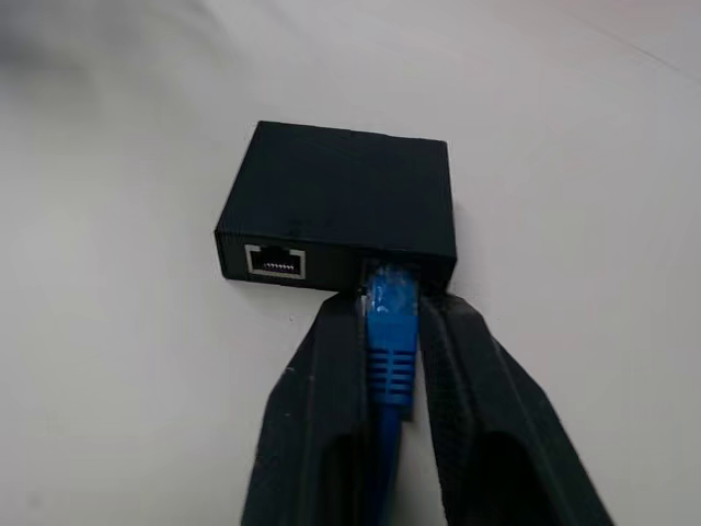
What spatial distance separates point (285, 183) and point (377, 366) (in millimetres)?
52

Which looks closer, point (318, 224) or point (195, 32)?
point (318, 224)

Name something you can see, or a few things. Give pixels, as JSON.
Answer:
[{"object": "cable", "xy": [390, 330]}]

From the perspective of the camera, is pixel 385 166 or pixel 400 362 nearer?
pixel 400 362

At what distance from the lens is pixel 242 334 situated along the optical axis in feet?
0.34

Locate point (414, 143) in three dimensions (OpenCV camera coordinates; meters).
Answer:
(0.020, -0.034, 0.123)

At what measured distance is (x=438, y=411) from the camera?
0.07 m

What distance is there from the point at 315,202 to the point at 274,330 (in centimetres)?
3.3

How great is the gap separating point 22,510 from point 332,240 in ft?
0.26

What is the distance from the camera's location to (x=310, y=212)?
10.3 centimetres

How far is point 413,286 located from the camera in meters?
0.09

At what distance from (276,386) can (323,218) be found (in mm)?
46

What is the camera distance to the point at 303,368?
0.225ft

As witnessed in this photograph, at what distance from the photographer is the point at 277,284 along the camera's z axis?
0.366ft

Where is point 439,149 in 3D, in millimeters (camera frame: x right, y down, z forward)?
(27, -32, 122)

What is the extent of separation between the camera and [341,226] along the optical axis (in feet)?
0.33

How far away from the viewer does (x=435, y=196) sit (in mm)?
110

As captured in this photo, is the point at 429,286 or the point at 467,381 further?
the point at 429,286
